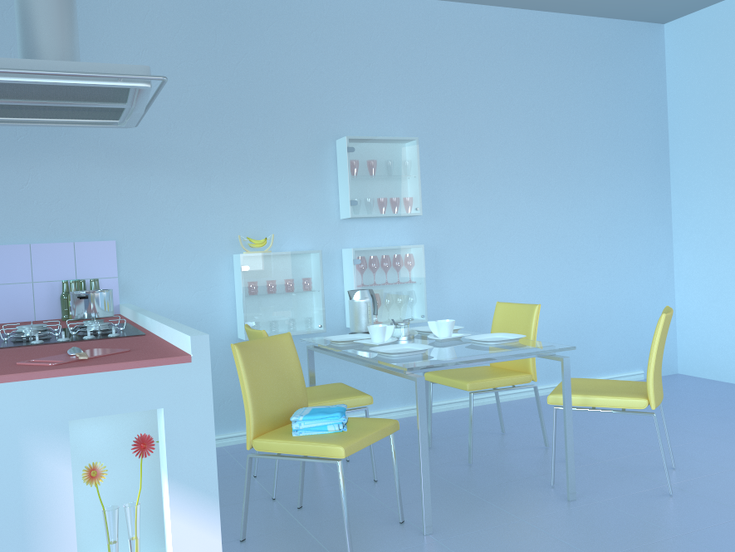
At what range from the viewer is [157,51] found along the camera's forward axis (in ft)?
12.5

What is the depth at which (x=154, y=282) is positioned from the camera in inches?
150

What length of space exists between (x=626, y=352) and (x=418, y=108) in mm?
2248

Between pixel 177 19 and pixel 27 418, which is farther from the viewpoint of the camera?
pixel 177 19

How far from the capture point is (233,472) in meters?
3.46

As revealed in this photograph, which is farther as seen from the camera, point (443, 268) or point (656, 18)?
point (656, 18)

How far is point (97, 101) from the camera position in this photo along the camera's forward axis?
102 inches

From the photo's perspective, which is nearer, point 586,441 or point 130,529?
point 130,529

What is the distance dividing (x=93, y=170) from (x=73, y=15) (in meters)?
1.15

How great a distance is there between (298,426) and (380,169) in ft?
6.48

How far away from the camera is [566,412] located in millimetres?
2807

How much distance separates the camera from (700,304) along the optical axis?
5.05 m

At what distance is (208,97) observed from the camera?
3921mm

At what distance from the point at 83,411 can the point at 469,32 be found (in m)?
3.55

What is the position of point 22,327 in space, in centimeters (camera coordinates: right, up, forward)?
(-129, -19, 277)

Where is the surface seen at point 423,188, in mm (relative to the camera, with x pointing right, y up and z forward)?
(336, 529, 4440)

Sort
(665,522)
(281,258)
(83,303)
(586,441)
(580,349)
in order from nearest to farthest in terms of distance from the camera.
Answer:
(665,522), (83,303), (586,441), (281,258), (580,349)

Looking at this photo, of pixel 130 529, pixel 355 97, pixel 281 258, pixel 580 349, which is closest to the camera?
pixel 130 529

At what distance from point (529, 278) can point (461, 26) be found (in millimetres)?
1644

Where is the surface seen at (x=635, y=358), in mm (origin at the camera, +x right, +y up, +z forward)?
(1877, -578, 5124)

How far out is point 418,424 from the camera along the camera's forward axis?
8.37 ft

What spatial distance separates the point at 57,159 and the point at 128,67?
142 cm

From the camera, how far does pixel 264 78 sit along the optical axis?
4043 millimetres
